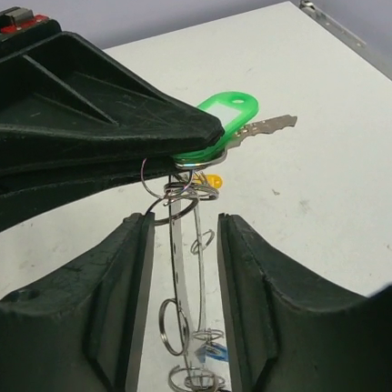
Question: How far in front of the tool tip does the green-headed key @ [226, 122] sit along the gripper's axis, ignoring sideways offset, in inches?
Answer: approx. 1.1 inches

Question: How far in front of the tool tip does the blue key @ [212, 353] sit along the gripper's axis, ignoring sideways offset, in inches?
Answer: approx. 1.0 inches

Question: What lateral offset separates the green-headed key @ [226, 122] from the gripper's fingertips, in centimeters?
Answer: 1.6 centimeters to the right

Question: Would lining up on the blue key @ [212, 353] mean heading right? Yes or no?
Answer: yes

